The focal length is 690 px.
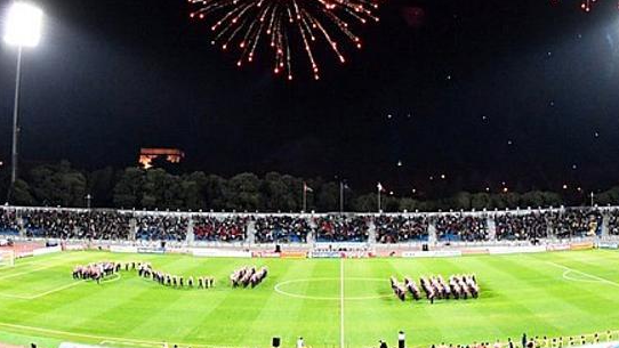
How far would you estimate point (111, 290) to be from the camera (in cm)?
4596

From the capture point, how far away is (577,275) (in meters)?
49.4

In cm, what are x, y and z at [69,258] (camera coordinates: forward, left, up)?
(6356, 2146, -751)

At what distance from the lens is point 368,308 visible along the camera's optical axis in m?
39.8

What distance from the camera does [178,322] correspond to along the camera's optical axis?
36.2 meters

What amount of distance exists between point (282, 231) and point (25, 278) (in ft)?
112

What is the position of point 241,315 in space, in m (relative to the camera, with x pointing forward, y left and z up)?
(38.01, 3.61, -7.61)

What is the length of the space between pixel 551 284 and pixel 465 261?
1420 cm

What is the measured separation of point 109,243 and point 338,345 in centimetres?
5029

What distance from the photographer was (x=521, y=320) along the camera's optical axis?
35366mm

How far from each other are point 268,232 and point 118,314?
42.5 meters

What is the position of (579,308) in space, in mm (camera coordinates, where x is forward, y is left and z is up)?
(37966, -14879, -7377)

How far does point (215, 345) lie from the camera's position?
105ft

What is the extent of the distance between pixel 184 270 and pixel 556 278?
2800 centimetres

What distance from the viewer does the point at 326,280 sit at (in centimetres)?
5082

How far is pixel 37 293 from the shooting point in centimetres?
4468

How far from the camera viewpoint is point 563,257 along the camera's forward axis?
60.8 m
